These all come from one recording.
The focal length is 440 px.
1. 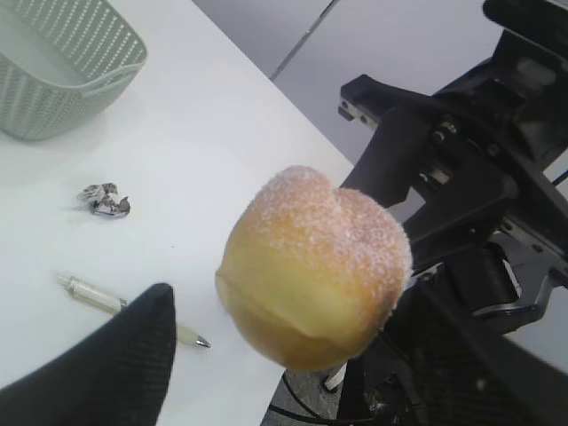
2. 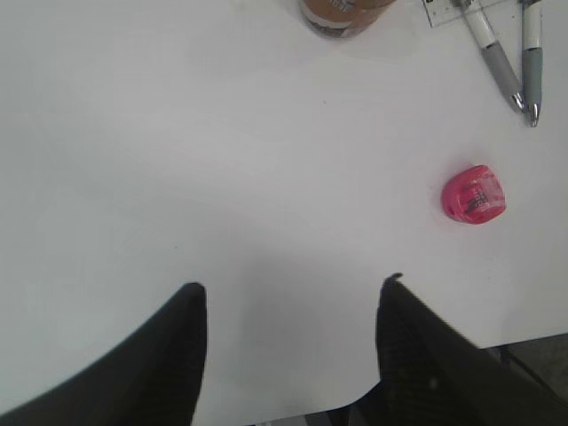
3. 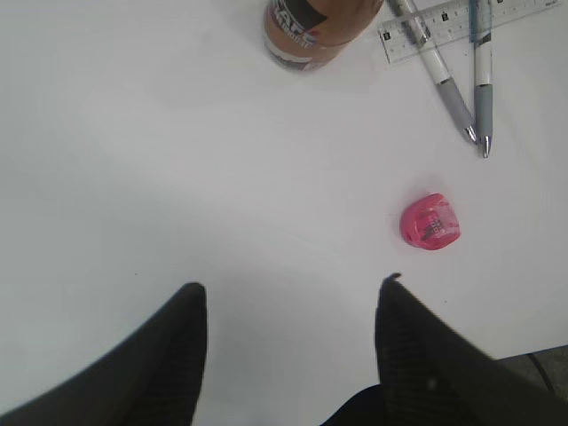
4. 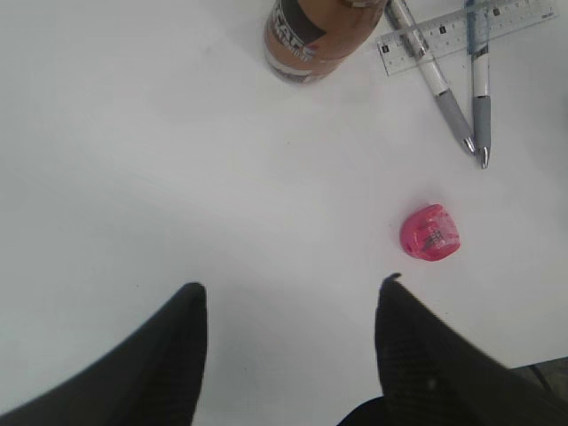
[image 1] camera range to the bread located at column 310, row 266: 11 cm
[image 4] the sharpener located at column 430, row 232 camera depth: 32 cm
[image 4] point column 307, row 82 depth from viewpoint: 32 cm
